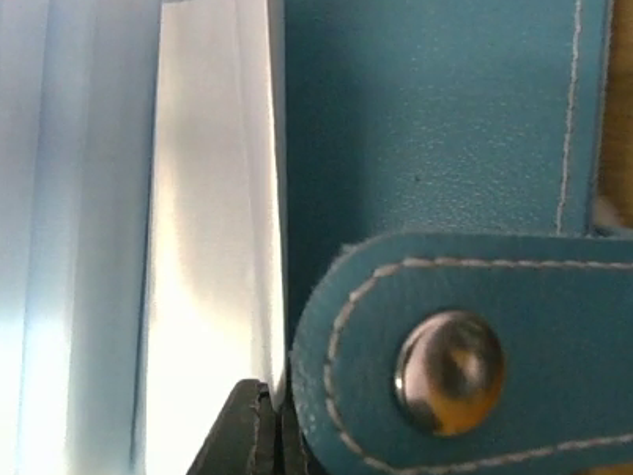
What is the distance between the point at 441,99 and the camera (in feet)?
0.27

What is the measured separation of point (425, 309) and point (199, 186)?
0.210 feet

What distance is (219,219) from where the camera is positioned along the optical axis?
101 millimetres

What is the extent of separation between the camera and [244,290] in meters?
0.10

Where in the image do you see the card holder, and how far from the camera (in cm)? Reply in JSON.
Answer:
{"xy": [447, 88], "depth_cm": 8.2}

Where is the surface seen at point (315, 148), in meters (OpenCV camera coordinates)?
(0.000, -0.014, 0.093)

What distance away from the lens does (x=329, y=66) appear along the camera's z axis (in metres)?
0.09

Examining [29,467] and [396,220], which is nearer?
[396,220]

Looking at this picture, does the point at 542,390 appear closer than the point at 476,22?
Yes

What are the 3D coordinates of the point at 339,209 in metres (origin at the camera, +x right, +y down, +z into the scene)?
(0.003, -0.004, 0.091)

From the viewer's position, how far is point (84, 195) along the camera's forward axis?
10.5cm

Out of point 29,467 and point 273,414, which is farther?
point 29,467

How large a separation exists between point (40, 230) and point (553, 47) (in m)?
0.09

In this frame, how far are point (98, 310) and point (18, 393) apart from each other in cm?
2.1

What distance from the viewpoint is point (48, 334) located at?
0.11 m

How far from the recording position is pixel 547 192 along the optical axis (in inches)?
3.02

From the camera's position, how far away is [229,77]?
0.10 metres

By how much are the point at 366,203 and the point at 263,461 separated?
37 mm
